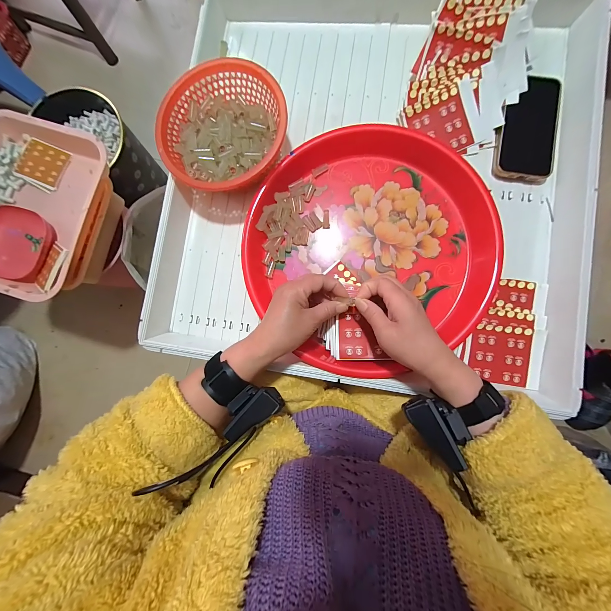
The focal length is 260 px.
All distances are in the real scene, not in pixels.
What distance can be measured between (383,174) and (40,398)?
1.230 m

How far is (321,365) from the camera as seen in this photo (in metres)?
0.349

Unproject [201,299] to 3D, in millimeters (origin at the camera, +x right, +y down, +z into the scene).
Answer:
(-162, -10, 405)

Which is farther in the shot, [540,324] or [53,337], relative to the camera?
[53,337]

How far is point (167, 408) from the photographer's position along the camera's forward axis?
25.7 centimetres

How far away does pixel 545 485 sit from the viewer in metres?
0.216

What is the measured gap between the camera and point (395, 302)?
280mm

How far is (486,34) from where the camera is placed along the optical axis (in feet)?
1.140

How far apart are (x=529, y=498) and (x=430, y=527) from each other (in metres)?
0.105

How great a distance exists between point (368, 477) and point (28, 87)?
1067 mm

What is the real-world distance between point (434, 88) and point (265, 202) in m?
0.287

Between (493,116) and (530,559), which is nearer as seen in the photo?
(530,559)

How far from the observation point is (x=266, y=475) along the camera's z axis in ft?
0.648

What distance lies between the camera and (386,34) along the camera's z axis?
412mm

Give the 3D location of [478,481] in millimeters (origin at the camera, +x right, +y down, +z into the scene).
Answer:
(160, 163, 242)

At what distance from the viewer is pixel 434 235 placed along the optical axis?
372 mm

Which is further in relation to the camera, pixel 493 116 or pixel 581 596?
pixel 493 116

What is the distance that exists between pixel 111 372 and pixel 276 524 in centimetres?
105.0

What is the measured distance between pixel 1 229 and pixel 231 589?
758 millimetres

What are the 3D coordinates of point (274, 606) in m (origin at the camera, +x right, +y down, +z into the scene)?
(-0.016, 0.154, 0.133)

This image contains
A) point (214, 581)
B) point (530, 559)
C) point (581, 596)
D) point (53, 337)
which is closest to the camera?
point (214, 581)

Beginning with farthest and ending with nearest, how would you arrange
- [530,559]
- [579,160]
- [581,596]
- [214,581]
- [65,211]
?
[65,211]
[579,160]
[530,559]
[581,596]
[214,581]

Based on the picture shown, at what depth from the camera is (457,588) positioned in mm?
159
